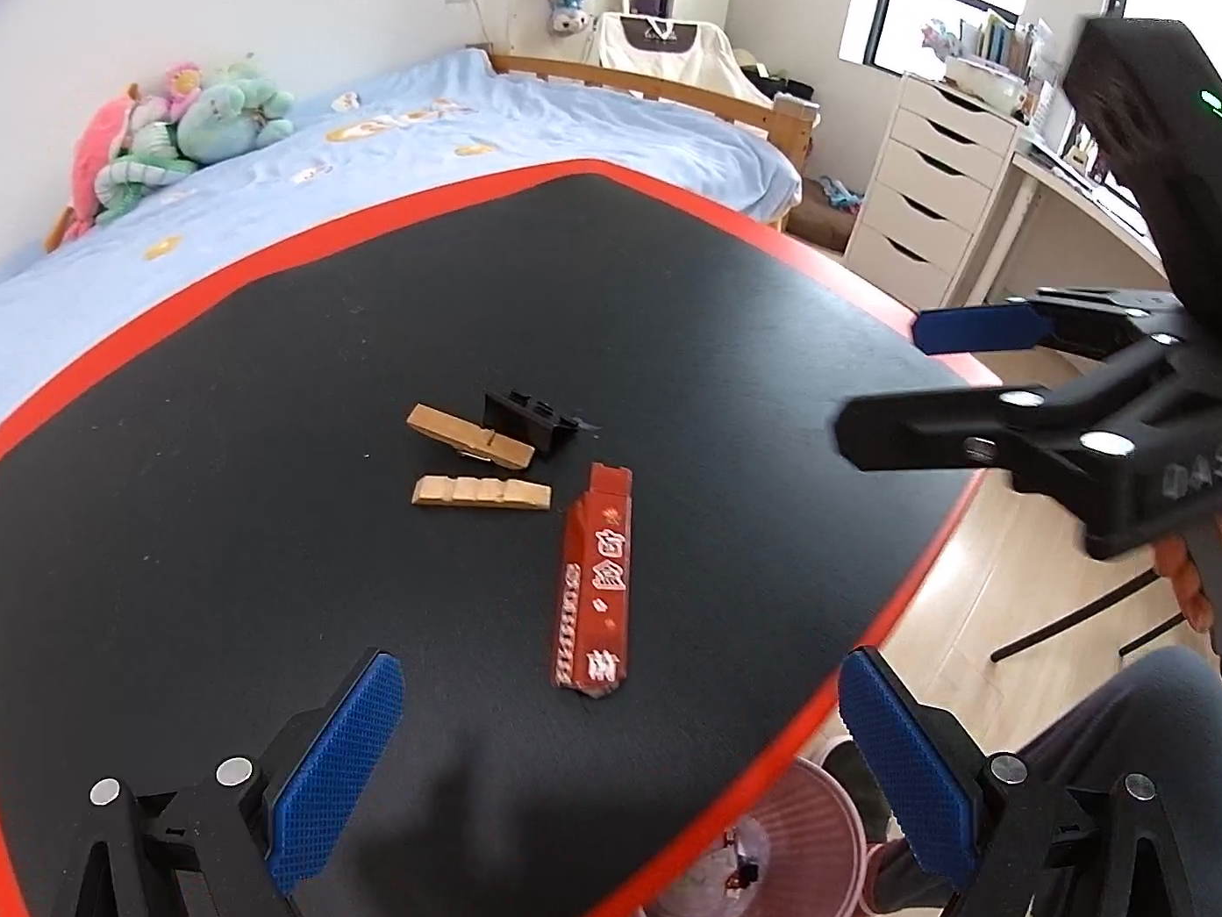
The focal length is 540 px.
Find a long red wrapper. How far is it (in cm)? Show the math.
Location: (593, 577)
Edge pixels: (561, 578), (630, 582)
Apparent span = √((630 - 561)² + (582 - 578)²) = 69 px
Physical span ≈ 2.6 cm
Depth = focal length · physical span / apparent span = 540 · 2.6 / 69 = 20.3 cm
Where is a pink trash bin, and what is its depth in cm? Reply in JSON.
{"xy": [754, 870], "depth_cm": 50.6}
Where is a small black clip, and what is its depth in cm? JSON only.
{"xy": [526, 416], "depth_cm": 23.6}
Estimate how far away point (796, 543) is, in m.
0.229
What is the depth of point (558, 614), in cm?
19.9
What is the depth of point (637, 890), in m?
0.141
